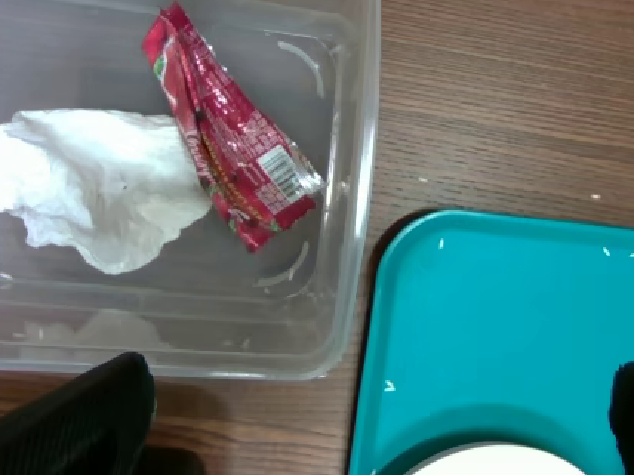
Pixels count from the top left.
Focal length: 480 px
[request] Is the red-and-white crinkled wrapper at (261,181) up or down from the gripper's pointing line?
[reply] You'd move down.
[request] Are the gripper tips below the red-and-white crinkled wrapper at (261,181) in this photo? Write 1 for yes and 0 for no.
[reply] 1.
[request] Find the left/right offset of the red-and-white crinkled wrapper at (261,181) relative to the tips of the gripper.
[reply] Roughly 0.071 meters to the left.
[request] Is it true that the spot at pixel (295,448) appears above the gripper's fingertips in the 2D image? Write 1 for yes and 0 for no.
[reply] 0.
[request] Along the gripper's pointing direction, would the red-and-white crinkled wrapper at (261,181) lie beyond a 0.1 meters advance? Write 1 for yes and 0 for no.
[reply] 1
